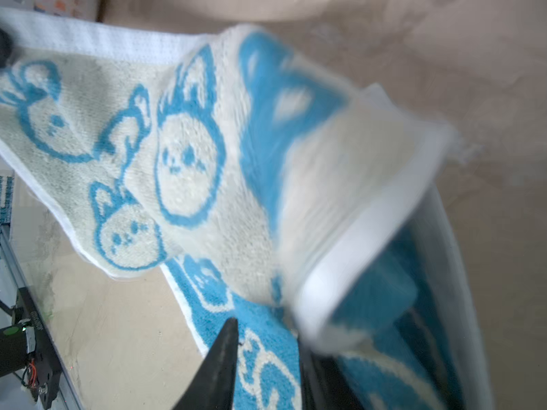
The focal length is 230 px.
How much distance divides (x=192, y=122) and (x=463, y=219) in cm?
10.4

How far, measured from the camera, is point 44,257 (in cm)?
34.4

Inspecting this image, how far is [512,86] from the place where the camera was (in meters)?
0.077

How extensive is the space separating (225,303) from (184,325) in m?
0.058

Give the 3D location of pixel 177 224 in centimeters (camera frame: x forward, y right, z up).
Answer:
(10.2, -4.3, -0.8)

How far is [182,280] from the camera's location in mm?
163

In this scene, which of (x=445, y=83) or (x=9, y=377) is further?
(x=9, y=377)

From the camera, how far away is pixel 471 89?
3.24 inches

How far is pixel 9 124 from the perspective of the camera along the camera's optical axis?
0.387 ft

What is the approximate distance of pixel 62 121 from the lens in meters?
0.123

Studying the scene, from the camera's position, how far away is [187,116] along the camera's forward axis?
0.085 meters

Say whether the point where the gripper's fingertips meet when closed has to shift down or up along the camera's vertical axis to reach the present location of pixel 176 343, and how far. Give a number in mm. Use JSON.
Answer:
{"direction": "down", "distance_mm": 49}

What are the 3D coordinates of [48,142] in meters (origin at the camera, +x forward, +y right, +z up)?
(0.125, -0.126, 0.033)

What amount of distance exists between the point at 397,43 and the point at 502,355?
0.113 metres

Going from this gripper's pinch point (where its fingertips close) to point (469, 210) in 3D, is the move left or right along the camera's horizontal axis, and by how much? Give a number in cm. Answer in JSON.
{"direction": "right", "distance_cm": 7.3}

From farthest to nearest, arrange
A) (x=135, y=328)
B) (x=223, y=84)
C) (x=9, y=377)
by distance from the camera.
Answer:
(x=9, y=377) > (x=135, y=328) > (x=223, y=84)

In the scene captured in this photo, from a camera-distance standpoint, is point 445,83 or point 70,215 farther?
point 70,215

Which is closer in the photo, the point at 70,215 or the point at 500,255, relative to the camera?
the point at 500,255

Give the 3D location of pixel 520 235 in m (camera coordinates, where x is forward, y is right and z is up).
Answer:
(0.077, 0.080, -0.009)

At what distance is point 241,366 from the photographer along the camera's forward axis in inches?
5.37

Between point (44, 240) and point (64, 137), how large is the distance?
332 mm

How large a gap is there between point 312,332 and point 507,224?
73 mm

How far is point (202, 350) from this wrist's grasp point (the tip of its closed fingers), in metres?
0.088

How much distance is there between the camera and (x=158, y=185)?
0.106 metres

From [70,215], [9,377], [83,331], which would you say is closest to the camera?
[70,215]

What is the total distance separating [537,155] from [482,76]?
1.18 inches

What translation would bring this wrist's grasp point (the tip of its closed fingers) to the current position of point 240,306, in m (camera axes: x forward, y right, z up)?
(0.028, -0.015, -0.001)
